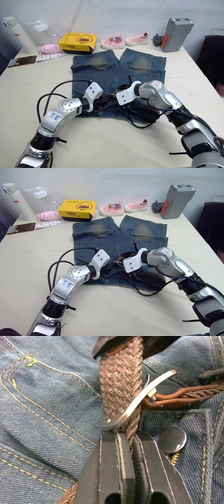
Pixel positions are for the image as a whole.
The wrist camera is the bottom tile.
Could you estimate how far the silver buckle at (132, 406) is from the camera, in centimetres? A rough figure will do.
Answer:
8 centimetres.
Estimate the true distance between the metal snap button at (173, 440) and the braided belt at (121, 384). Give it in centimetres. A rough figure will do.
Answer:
4 centimetres.
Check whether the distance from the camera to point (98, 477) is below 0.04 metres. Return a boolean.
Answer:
False
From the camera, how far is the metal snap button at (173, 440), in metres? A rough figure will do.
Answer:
0.10 metres.
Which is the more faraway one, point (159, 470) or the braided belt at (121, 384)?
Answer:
The braided belt at (121, 384).
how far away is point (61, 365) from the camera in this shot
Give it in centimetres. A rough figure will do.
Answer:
15 centimetres.
